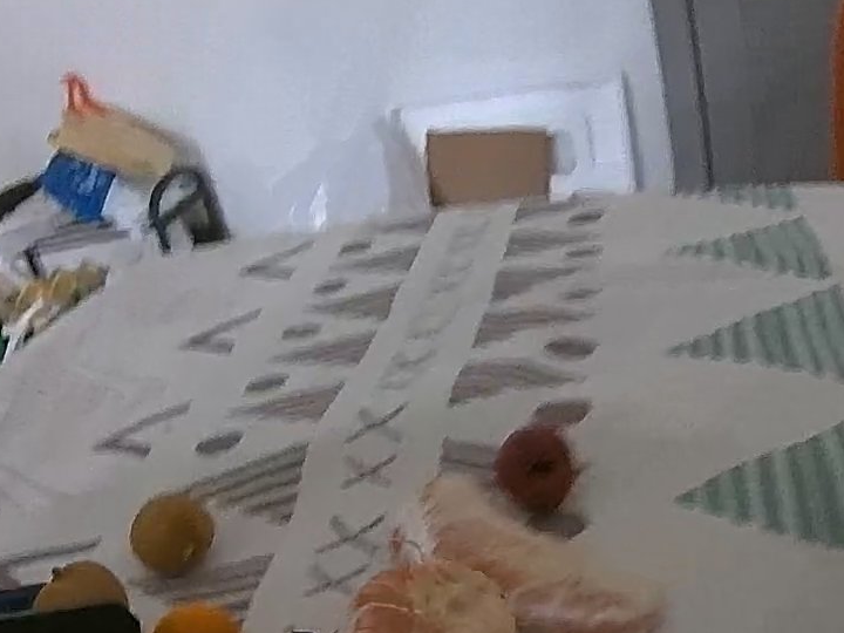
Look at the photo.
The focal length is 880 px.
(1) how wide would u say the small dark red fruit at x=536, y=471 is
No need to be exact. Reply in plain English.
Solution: Measured across, the small dark red fruit at x=536, y=471 comes to 1 inch.
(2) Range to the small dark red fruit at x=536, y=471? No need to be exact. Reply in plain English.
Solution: The small dark red fruit at x=536, y=471 sits 10 inches from the camera.
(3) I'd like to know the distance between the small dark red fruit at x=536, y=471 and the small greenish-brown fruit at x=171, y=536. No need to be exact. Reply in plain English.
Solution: As the crow flies, the small dark red fruit at x=536, y=471 to the small greenish-brown fruit at x=171, y=536 is 4 inches.
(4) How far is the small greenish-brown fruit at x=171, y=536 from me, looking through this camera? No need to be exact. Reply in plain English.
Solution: Along the camera's viewing axis, the small greenish-brown fruit at x=171, y=536 is 10 inches out.
